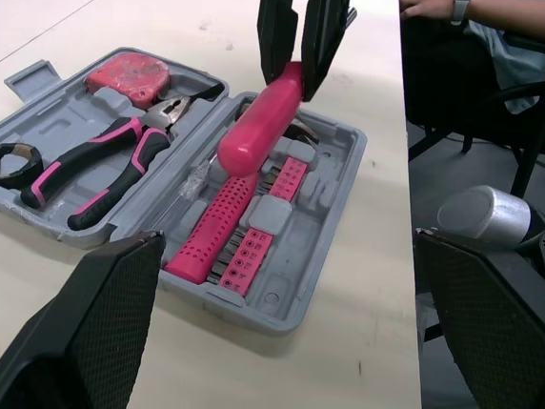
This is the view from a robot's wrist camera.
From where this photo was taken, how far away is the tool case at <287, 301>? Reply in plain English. Around 216 mm.
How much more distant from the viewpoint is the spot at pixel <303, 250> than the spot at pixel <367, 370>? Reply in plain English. by 35 mm
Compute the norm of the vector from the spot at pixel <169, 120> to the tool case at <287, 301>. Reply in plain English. Approximately 175 mm.
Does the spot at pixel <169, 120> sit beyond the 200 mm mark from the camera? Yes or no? Yes
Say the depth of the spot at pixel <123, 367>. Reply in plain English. The depth is 73 mm.
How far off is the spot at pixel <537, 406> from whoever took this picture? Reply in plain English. The depth is 60 mm.
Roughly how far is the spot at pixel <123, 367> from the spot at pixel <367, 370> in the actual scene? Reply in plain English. Straight line: 168 mm.
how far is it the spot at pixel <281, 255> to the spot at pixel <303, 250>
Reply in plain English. Straight line: 16 mm.
